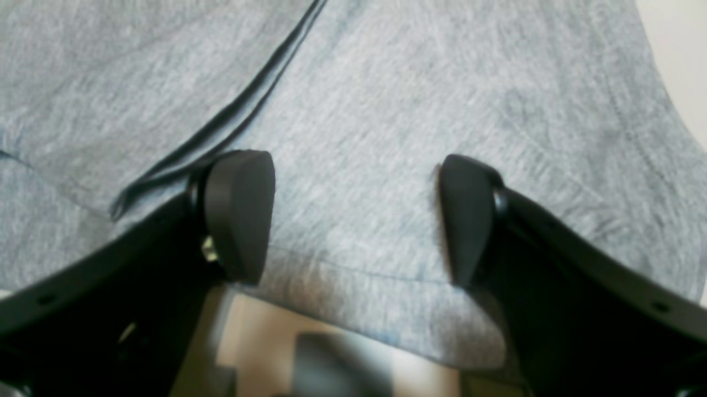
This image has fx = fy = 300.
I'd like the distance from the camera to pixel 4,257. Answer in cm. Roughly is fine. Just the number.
9
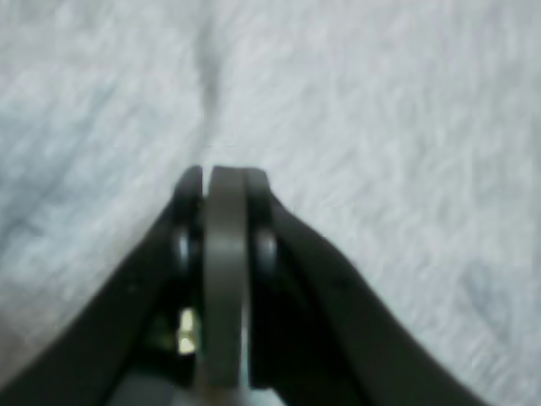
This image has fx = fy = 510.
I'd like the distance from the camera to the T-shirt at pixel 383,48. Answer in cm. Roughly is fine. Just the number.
19
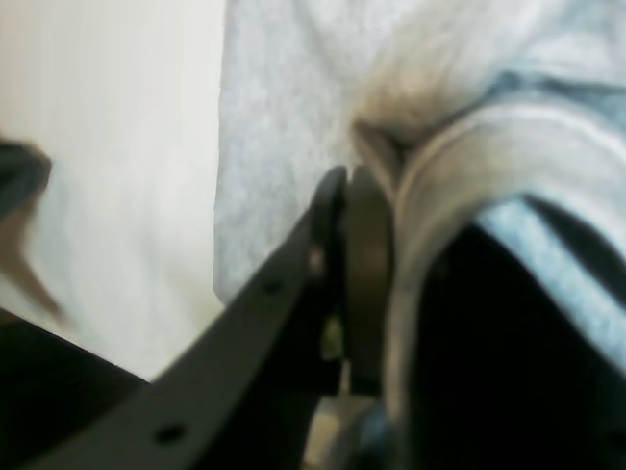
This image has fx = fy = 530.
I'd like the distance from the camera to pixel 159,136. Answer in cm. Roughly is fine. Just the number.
27
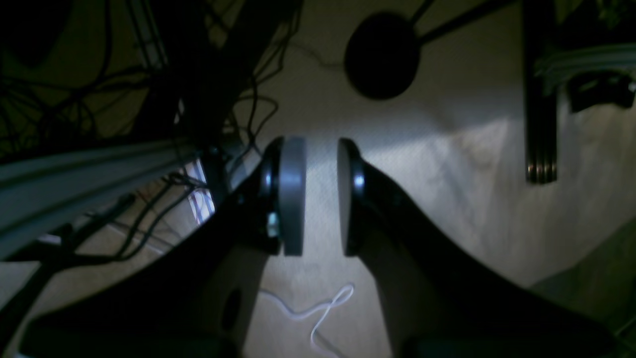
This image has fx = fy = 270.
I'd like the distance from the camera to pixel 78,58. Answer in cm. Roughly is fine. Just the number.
62
